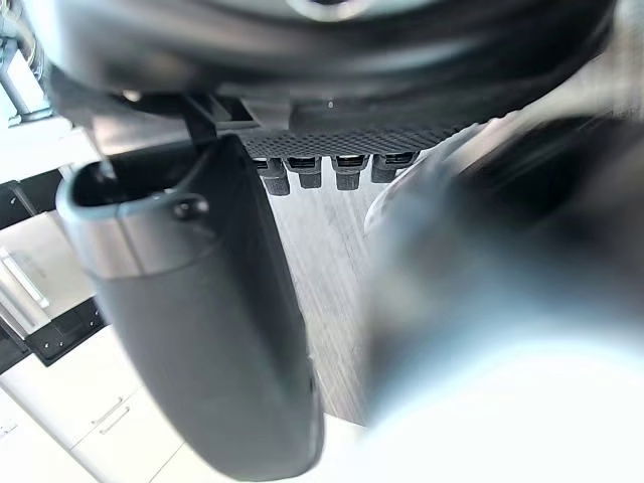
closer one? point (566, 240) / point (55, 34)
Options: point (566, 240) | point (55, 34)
point (55, 34)
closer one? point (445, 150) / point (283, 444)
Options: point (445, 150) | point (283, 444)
point (283, 444)
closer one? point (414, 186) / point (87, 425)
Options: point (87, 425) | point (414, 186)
point (414, 186)
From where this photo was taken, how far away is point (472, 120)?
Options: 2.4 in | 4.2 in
2.4 in
